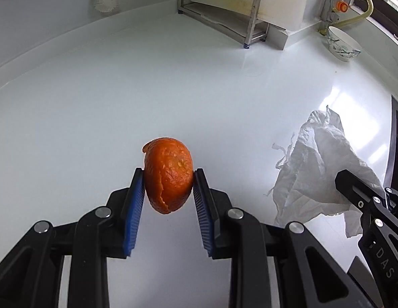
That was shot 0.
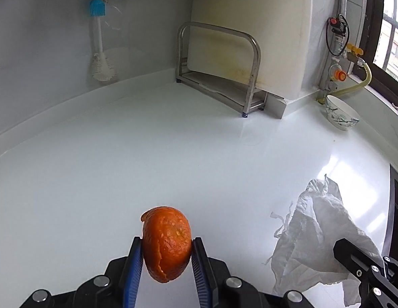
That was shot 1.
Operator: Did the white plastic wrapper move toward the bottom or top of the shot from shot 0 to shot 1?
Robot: bottom
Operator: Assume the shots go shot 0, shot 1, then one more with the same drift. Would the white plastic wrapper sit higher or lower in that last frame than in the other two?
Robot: lower
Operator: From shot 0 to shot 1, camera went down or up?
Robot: up
